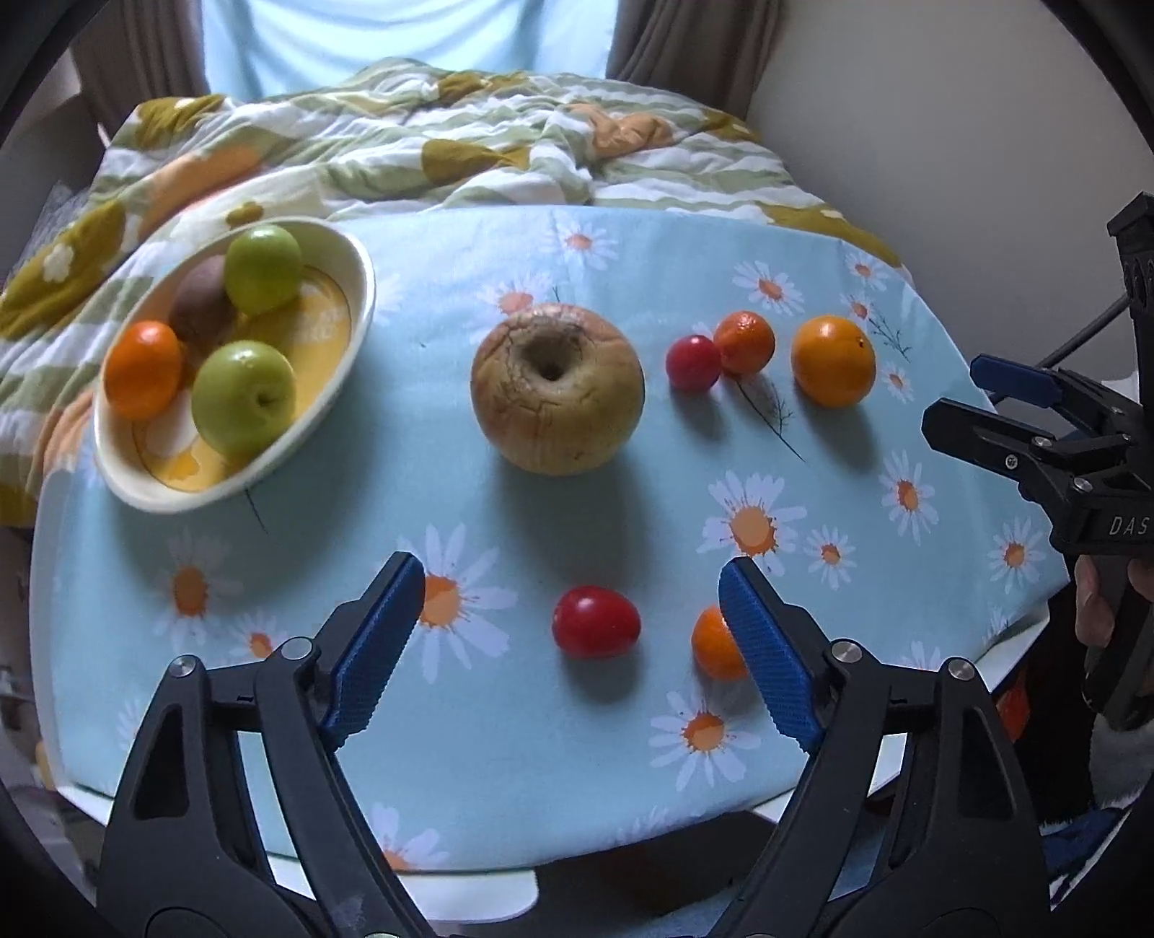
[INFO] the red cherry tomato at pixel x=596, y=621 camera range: 155 mm
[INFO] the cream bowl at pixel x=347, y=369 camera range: 176 mm
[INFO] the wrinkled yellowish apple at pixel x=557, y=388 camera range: 162 mm
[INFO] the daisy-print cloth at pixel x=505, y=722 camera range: 153 mm
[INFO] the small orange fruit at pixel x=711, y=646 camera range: 157 mm
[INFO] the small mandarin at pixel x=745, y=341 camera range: 228 mm
